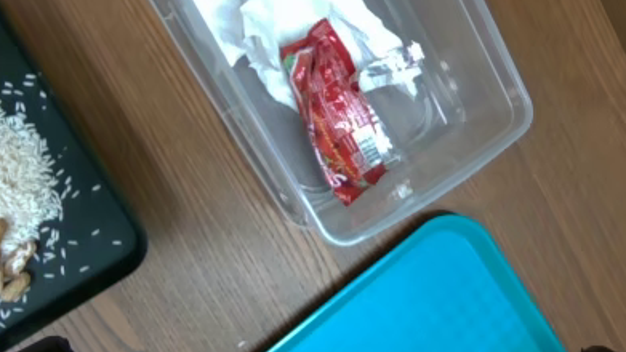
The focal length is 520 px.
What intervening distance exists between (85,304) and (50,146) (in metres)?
0.119

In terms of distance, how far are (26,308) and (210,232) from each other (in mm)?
139

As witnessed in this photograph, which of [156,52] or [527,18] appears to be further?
[527,18]

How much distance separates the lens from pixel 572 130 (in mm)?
509

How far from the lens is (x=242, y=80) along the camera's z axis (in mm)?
419

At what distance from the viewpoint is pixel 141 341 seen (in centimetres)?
39.7

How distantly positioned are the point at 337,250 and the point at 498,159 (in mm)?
179

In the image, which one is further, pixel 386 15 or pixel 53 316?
pixel 386 15

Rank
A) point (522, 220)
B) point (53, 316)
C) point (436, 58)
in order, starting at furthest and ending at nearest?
point (522, 220), point (436, 58), point (53, 316)

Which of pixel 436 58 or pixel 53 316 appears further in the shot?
pixel 436 58

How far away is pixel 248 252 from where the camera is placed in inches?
16.55

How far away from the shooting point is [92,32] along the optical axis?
1.291ft

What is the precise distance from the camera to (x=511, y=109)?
0.370 metres

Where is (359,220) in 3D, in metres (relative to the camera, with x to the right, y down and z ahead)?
(0.034, 0.032, 0.380)

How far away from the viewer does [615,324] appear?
20.33 inches

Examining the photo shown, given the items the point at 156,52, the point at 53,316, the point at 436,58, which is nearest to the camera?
the point at 53,316

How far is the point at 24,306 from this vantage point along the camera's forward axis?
1.224 feet

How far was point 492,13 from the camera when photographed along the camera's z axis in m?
0.488

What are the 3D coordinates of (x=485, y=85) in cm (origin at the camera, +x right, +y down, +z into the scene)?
(13.0, -6.8, 38.7)

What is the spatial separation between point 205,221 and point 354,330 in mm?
155

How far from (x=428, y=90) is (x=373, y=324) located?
0.210m

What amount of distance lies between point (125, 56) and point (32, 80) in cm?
6.7

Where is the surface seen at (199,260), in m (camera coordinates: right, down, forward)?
(-0.089, 0.066, 0.410)
